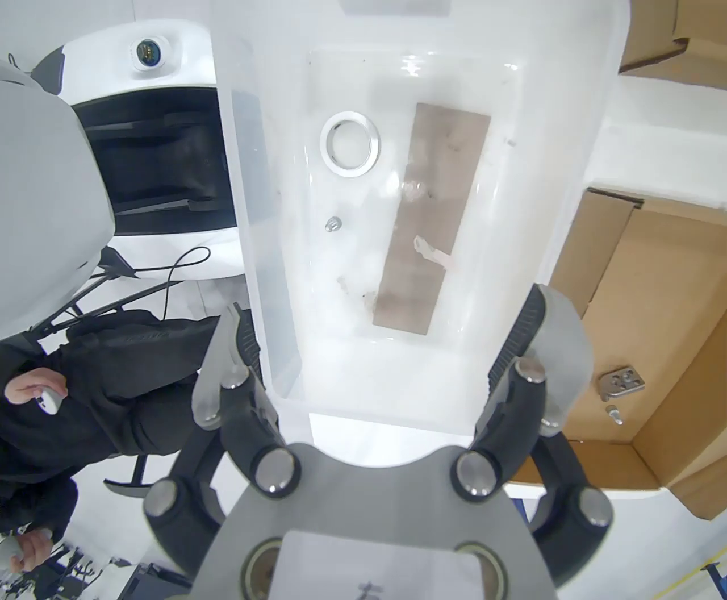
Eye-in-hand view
[request] Give me the direct distance from the flat cardboard strip at [448, 148] to the small bolt at [331, 223].
A. 6cm
B. 24cm
C. 12cm
D. 51cm
[reply] C
[request] Which is the more faraway one, the flat cardboard strip at [448, 148] or the small metal bracket at [623, 382]?
A. the small metal bracket
B. the flat cardboard strip
[reply] A
[request] depth from camera for the small bolt at [331, 223]
A. 15cm
B. 42cm
C. 25cm
D. 9cm
[reply] C
[request] need distance the small metal bracket at [623, 382] to the surface at [126, 274]
A. 202cm
B. 112cm
[reply] B
[request] How far from the camera would you say the surface at [183, 76] is?
A. 109cm
B. 52cm
[reply] B
[request] How far does the camera sit from the surface at [126, 274]?
A. 291cm
B. 75cm
C. 571cm
D. 148cm
[reply] B
[request] depth of the surface at [207, 109]
A. 55cm
B. 27cm
C. 110cm
[reply] A
[request] Need depth of the surface at [531, 427] from the camera.
A. 7cm
B. 11cm
C. 18cm
[reply] A
